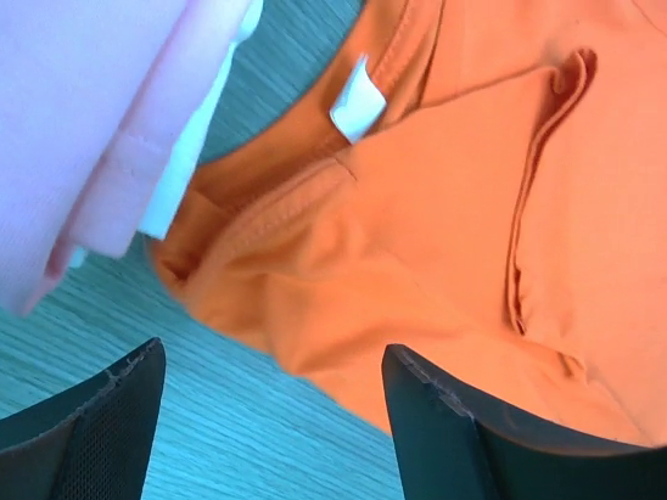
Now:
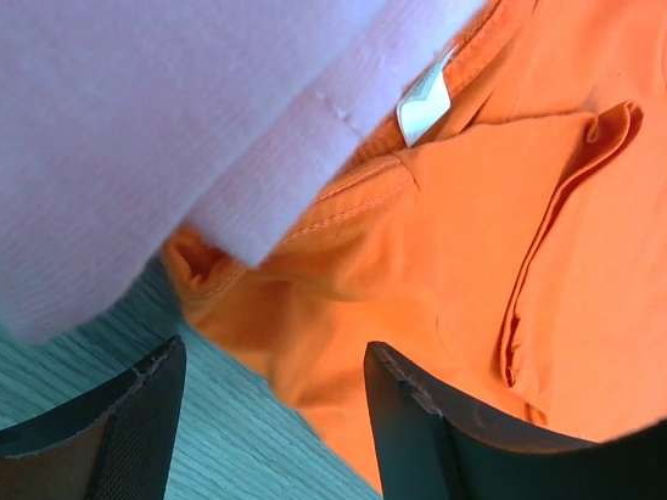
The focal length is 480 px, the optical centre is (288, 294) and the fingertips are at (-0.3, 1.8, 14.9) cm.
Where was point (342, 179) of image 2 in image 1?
[282, 186]
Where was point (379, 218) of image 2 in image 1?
[319, 211]
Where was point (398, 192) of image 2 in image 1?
[335, 186]
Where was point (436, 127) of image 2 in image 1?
[377, 122]
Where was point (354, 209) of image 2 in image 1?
[297, 208]
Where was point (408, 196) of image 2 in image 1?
[347, 187]
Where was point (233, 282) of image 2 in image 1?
[213, 282]
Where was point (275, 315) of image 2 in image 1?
[261, 301]
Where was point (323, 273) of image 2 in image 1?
[287, 262]
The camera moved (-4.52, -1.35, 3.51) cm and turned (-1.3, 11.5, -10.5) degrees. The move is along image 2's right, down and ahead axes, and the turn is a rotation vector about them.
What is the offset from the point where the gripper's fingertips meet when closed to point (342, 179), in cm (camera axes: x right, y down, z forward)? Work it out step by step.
In image 1: (282, 186)
Lens distortion: small
With the camera's turn undone = (282, 186) rotated by (1.3, -11.5, 10.5) degrees = (206, 164)
Shift in x = 206 - 342 = -136 px
Pixels from centre = 206 - 288 = -82 px
Depth = (focal length · move right - pixels from centre · move ahead) / shift = (480 · (-4.52) - (-82) · 3.51) / (-136) = (-2169.6 - (-287.82)) / (-136) = -1881.78 / (-136) = 13.8 cm
Right of the camera = (x - centre x) · depth / focal length = (342 - 288) · 13.8 / 480 = 1.6 cm
Down from the camera = (y - centre y) · depth / focal length = (179 - 294) · 13.8 / 480 = -3.3 cm
From the fingertips = (right, down, depth) - fingertips = (1.6, -3.3, 13.8) - (-0.3, 1.8, 14.9) = (1.9, -5.1, -1.1) cm
Is that point where the fingertips would close? no
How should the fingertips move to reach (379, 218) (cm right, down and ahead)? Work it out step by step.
In image 1: (319, 211)
Lens distortion: small
With the camera's turn undone = (319, 211) rotated by (1.3, -11.5, 10.5) degrees = (239, 198)
Shift in x = 239 - 379 = -140 px
Pixels from centre = 239 - 288 = -49 px
Depth = (focal length · move right - pixels from centre · move ahead) / shift = (480 · (-4.52) - (-49) · 3.51) / (-140) = (-2169.6 - (-171.99)) / (-140) = -1997.61 / (-140) = 14.3 cm
Right of the camera = (x - centre x) · depth / focal length = (379 - 288) · 14.3 / 480 = 2.7 cm
Down from the camera = (y - centre y) · depth / focal length = (218 - 294) · 14.3 / 480 = -2.3 cm
From the fingertips = (right, down, depth) - fingertips = (2.7, -2.3, 14.3) - (-0.3, 1.8, 14.9) = (3.0, -4.1, -0.6) cm
Is that point where the fingertips would close? no
